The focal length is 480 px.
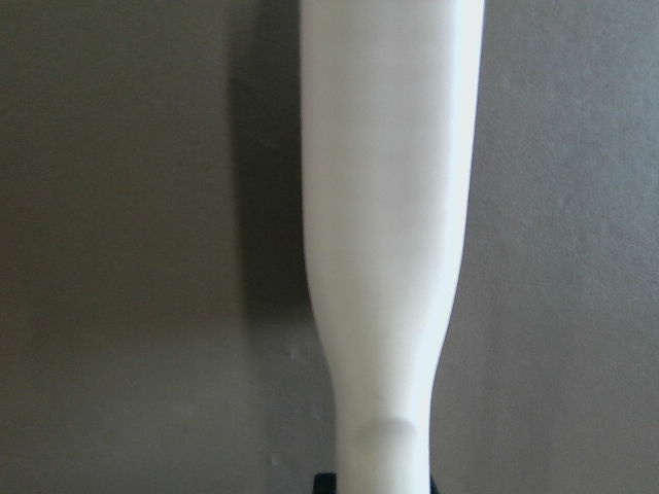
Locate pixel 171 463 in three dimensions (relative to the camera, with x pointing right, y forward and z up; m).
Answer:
(-0.057, 0.171, -0.079)

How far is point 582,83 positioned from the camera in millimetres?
169

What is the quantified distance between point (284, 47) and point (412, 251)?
0.286ft

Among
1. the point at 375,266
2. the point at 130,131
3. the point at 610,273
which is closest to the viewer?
the point at 375,266

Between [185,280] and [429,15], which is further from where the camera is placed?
[185,280]

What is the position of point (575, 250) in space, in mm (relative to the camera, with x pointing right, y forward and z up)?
(90, 176, -2)

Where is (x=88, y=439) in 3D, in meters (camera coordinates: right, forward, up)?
(-0.086, 0.168, -0.069)

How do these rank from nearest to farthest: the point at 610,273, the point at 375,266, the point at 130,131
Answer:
the point at 375,266
the point at 130,131
the point at 610,273

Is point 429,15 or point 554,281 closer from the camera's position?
point 429,15

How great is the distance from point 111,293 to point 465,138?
0.412ft

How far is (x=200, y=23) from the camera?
0.511 feet

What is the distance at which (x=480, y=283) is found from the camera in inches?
6.86

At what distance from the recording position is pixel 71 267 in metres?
0.16

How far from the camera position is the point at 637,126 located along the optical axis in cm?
17.2

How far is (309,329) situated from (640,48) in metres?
0.15

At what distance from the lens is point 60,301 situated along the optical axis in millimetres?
162

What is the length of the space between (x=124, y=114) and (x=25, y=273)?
0.207 ft

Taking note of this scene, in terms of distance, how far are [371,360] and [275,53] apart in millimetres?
106

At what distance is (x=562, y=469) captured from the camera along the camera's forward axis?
0.19 m

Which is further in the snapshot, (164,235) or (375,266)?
(164,235)

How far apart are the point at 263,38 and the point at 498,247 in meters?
0.11

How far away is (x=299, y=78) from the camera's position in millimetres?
160

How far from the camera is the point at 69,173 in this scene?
6.21 inches
